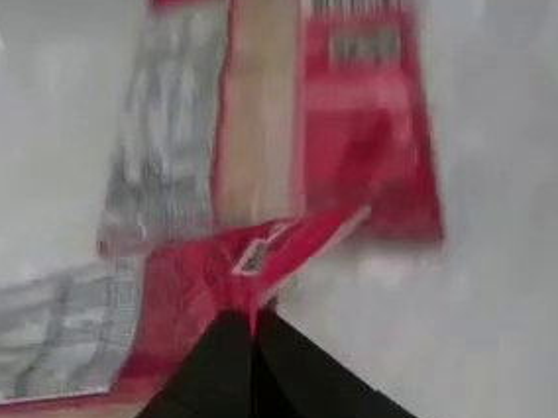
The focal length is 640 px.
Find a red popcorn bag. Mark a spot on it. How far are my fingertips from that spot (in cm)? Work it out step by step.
Where the fingertips would meet: pixel (246, 351), depth ≈ 11.0 cm
Red popcorn bag: pixel (272, 132), depth ≈ 19.5 cm
Ahead = object depth - fingertip depth = 19.5 - 11.0 = 8.5 cm
Right of the fingertips ≈ 1.6 cm
Down from the fingertips ≈ -5.2 cm
Total distance = sqrt(ahead^2 + right^2 + down^2) = sqrt(8.5^2 + 1.6^2 + (-5.2)^2) = 10.1 cm
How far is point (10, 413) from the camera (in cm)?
16.7
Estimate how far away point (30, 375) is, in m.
0.17
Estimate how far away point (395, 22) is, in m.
0.21
